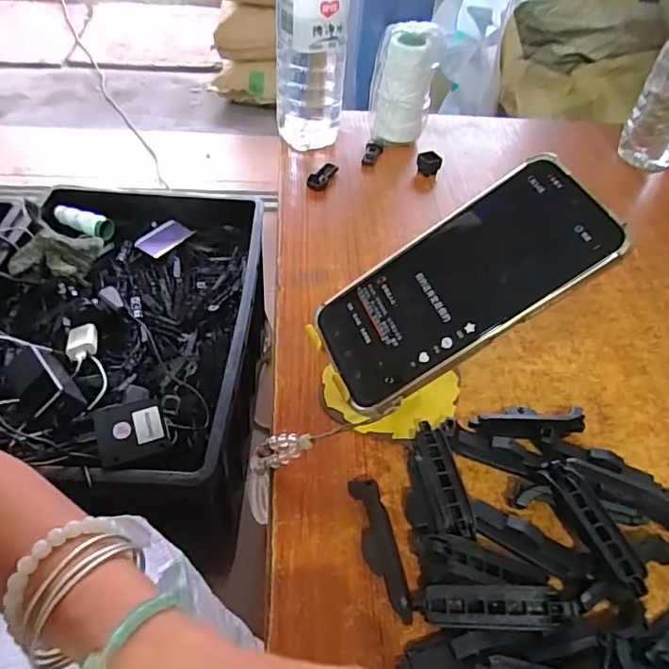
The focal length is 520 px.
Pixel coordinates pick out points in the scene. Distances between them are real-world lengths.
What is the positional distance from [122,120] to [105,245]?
1.062m

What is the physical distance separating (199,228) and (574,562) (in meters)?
0.893

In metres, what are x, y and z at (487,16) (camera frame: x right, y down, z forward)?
(0.296, -0.615, 1.014)

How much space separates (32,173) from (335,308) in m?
1.580

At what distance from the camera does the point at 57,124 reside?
1.766 metres

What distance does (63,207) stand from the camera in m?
0.971

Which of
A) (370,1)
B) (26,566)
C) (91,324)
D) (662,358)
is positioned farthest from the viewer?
(370,1)

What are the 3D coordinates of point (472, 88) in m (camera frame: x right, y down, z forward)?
(0.290, -0.518, 1.102)

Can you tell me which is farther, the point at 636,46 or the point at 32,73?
the point at 32,73

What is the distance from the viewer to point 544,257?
0.273 metres

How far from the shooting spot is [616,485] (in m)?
0.305

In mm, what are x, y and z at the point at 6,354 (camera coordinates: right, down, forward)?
(-482, 30, 770)

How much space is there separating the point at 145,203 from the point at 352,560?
2.881ft

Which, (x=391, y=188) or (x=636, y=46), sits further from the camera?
(x=636, y=46)

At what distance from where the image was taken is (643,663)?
24.2 centimetres

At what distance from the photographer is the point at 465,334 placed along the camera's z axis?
28.1 centimetres

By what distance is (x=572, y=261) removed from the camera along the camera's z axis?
266mm

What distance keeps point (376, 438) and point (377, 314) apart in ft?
0.269

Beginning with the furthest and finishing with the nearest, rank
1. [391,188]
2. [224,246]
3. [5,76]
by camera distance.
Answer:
[5,76], [224,246], [391,188]

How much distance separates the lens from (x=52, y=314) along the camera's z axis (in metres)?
0.836

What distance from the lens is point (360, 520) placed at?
298 millimetres

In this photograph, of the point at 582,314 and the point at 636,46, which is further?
the point at 636,46

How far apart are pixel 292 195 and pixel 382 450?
0.956ft
